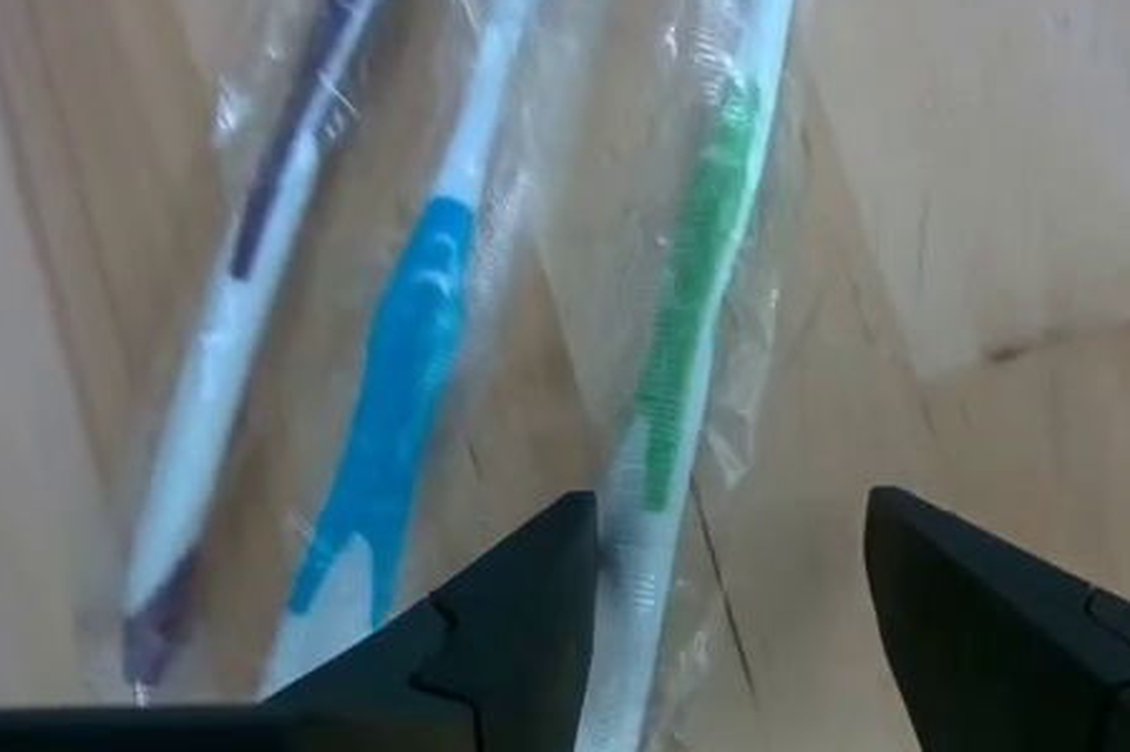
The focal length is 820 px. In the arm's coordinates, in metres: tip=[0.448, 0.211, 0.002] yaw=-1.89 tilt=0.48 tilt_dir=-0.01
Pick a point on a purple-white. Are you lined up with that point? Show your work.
Purple-white: at (250, 325)
Going straight down, the gripper lands at: (751, 528)
Offset right in the image ≈ -0.072 m
Offset up in the image ≈ 0.029 m
Image right, in the arm's axes = (cos(yaw), sin(yaw)) = (cos(-1.89), sin(-1.89)) = (-0.314, -0.949)
Image up, in the arm's axes = (-sin(yaw), cos(yaw)) = (0.949, -0.314)
Move = offset right · image right + offset up · image up = -0.072 · (-0.314, -0.949) + 0.029 · (0.949, -0.314) = (0.050, 0.059) m
Goal = tip + move = (0.448, 0.211) + (0.050, 0.059) = (0.498, 0.270) m
Length of the move = √(0.050² + 0.059²) = 0.077 m
Lined up (within 0.02 m)? 0.077 ≥ 0.02, so no
